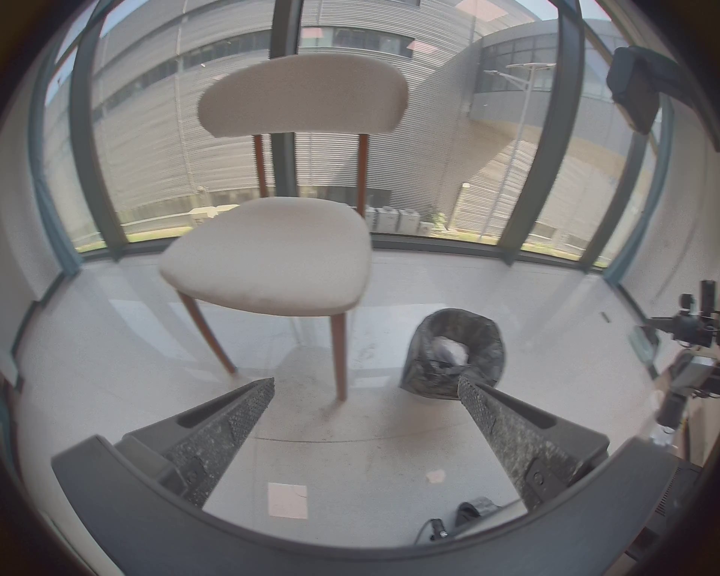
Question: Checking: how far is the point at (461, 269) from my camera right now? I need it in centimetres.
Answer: 113.5 centimetres

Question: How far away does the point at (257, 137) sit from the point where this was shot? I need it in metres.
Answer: 0.406 metres

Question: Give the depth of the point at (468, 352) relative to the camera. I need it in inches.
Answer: 19.0 inches

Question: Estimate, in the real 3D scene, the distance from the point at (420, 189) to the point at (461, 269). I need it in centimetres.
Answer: 54.1 centimetres

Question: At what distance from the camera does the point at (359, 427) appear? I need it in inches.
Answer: 19.0 inches

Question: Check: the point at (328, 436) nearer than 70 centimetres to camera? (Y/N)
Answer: Y

